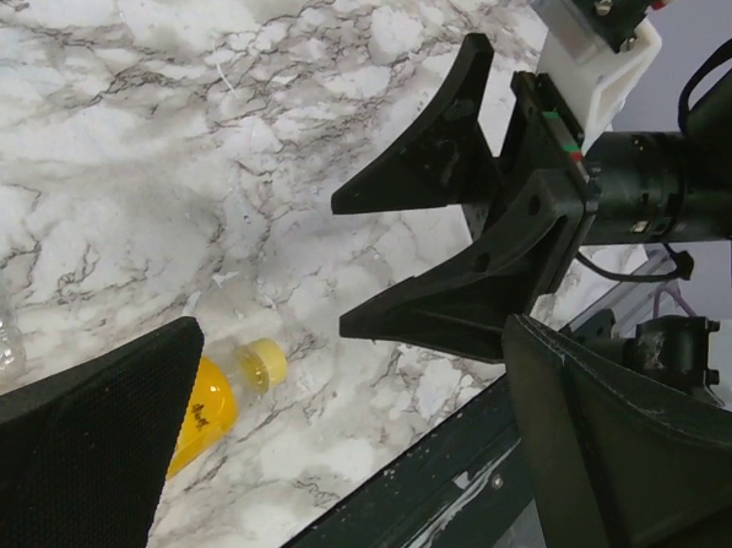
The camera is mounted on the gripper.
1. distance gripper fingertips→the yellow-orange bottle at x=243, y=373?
7.3 in
